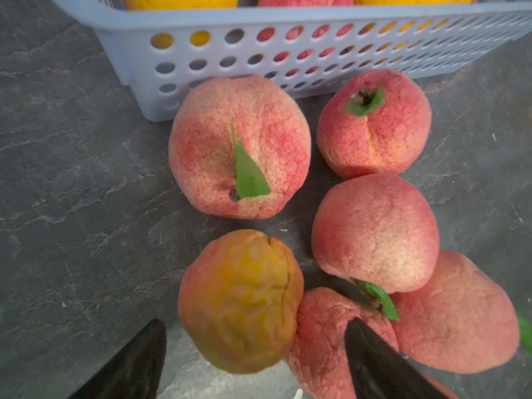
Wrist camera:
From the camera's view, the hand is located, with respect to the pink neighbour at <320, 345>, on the left.
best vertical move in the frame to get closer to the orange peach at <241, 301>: up
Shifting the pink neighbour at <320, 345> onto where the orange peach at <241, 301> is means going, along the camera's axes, 1.5 inches left, 1.2 inches up and 1.0 inches back.
